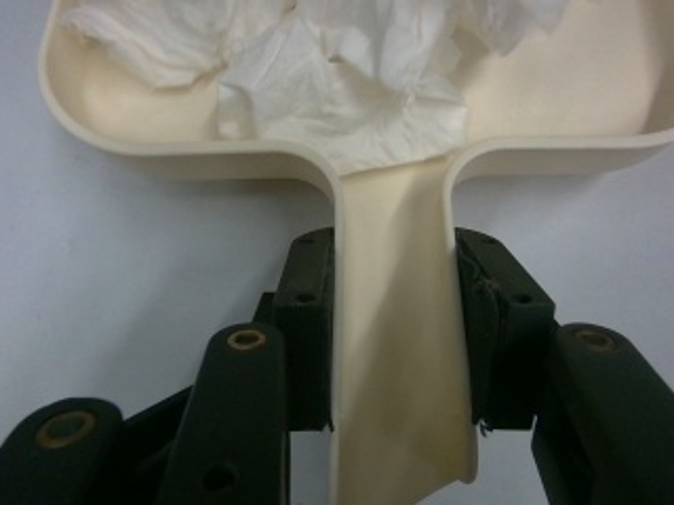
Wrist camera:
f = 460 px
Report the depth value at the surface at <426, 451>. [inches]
Estimated at 3.4 inches.

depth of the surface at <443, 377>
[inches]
3.5 inches from the camera.

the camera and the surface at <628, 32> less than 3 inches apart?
no

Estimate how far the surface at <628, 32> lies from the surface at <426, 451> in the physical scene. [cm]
roughly 13.0 centimetres

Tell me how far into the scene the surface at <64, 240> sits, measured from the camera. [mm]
The camera is 140 millimetres from the surface at <64, 240>.

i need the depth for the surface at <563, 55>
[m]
Maybe 0.128 metres.

